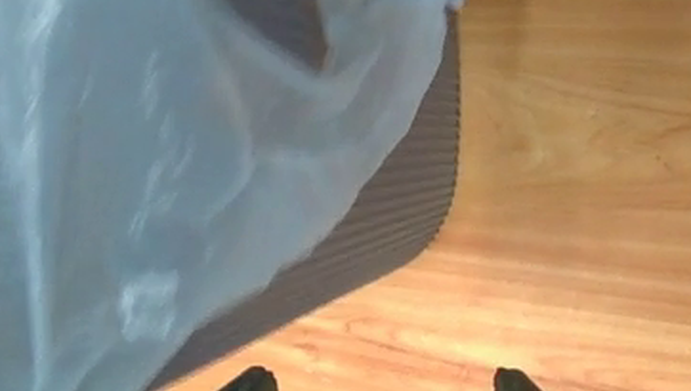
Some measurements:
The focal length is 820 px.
1. Say which is more distant from the camera: pixel (667, 224) or pixel (369, 359).
pixel (369, 359)
2. Would you say pixel (466, 159) sits under 20 inches away from the camera? Reply YES or NO.
YES
3. ok so pixel (331, 386) and pixel (514, 189), which one is further away from the camera in this shot
pixel (331, 386)
